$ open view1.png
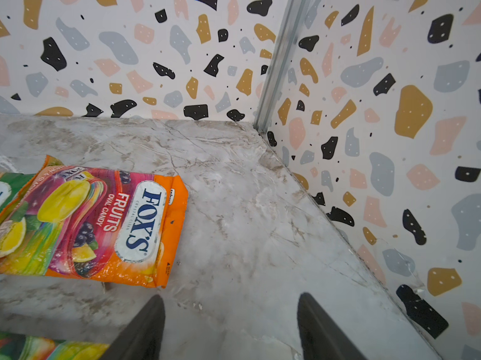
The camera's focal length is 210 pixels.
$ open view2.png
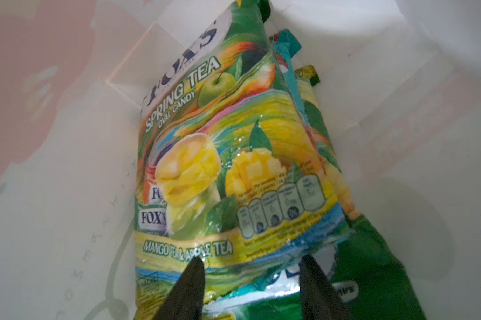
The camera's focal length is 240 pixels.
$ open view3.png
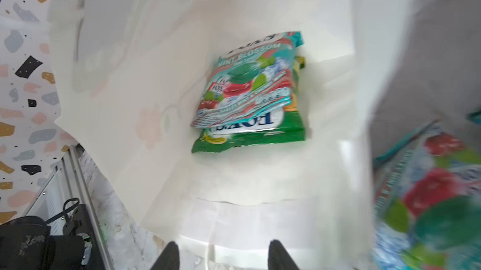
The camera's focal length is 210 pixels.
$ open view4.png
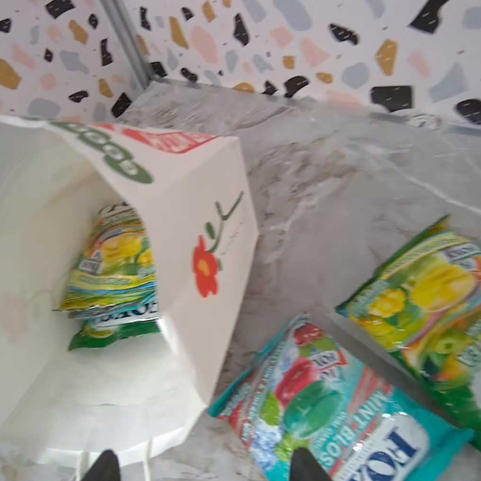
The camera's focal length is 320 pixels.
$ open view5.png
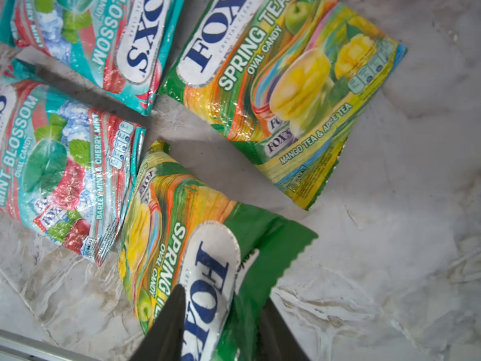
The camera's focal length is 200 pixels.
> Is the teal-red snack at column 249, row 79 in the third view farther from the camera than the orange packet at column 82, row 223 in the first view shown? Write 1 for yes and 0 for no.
1
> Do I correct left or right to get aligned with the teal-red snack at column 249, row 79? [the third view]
Right.
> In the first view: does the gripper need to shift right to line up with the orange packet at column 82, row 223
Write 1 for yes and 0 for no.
0
